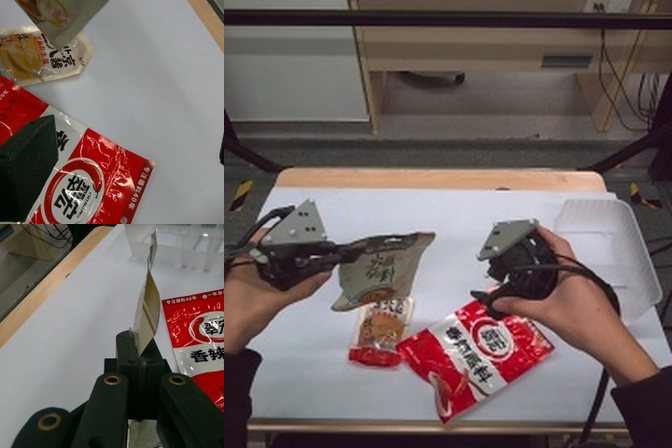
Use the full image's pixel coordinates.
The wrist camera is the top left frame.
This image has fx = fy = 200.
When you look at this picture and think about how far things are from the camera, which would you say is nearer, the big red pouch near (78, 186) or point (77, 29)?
point (77, 29)
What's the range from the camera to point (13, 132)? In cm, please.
roughly 23 centimetres
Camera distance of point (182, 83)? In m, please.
roughly 0.34 metres
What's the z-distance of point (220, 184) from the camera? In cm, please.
roughly 29 centimetres
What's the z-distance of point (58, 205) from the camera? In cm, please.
roughly 23 centimetres
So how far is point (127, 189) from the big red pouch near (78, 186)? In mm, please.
roughly 59 millimetres
